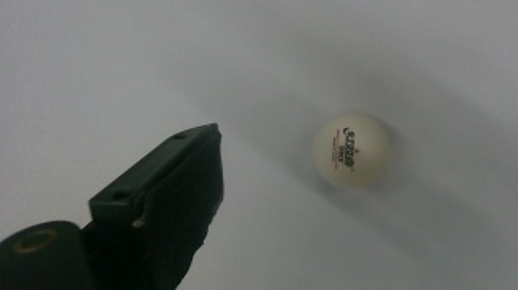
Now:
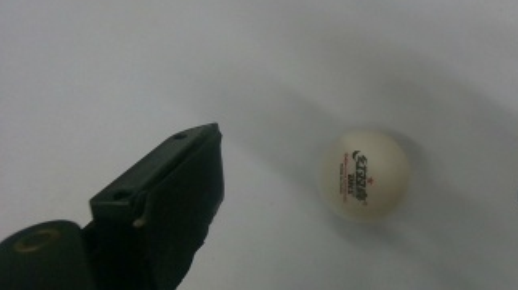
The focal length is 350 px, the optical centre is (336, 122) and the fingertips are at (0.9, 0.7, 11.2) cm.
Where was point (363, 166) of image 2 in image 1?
[351, 139]
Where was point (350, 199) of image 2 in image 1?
[340, 166]
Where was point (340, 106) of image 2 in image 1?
[331, 97]
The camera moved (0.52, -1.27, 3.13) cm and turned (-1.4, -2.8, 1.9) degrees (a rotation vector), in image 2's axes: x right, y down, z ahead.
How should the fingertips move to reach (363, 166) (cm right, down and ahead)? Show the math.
Same point in image 1: (351, 139)
Lens distortion: small
Without the rotation = (351, 139) rotated by (1.4, 2.8, -1.9) degrees = (369, 130)
Disparity in y = 130 − 166 = -36 px
Pixels from centre = 130 − 122 = 8 px
Depth = (focal length × move down − pixels from centre × move ahead) / disparity = (350 × (-1.27) − 8 × 3.13) / (-36) = (-444.5 − 25.04) / (-36) = -469.54 / (-36) = 13.0 cm
Right of the camera = (x − centre x) × depth / focal length = (363 − 336) × 13.0 / 350 = 1.0 cm
Down from the camera = (y − centre y) × depth / focal length = (166 − 122) × 13.0 / 350 = 1.6 cm
Offset = (right, down, depth) − fingertips = (1.0, 1.6, 13.0) − (0.9, 0.7, 11.2) = (0.1, 0.9, 1.8) cm
Between the fingers? maybe
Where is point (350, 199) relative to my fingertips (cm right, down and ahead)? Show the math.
Same point in image 1: (340, 166)
Lens distortion: small
Without the rotation = (340, 166) rotated by (1.4, 2.8, -1.9) degrees = (358, 157)
Disparity in y = 157 − 199 = -42 px
Pixels from centre = 157 − 122 = 35 px
Depth = (focal length × move down − pixels from centre × move ahead) / disparity = (350 × (-1.27) − 35 × 3.13) / (-42) = (-444.5 − 109.55) / (-42) = -554.05 / (-42) = 13.2 cm
Right of the camera = (x − centre x) × depth / focal length = (350 − 336) × 13.2 / 350 = 0.5 cm
Down from the camera = (y − centre y) × depth / focal length = (199 − 122) × 13.2 / 350 = 2.9 cm
Offset = (right, down, depth) − fingertips = (0.5, 2.9, 13.2) − (0.9, 0.7, 11.2) = (-0.4, 2.2, 2.0) cm
Between the fingers? no
